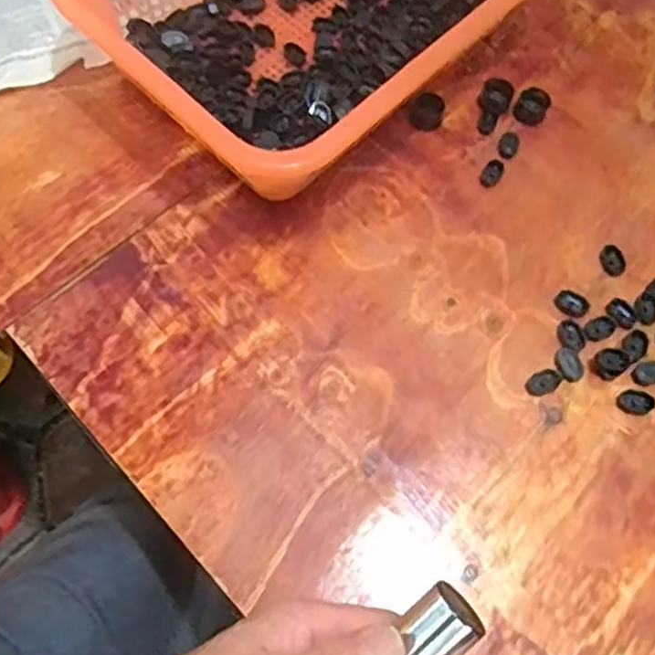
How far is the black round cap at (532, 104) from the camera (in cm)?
56.7
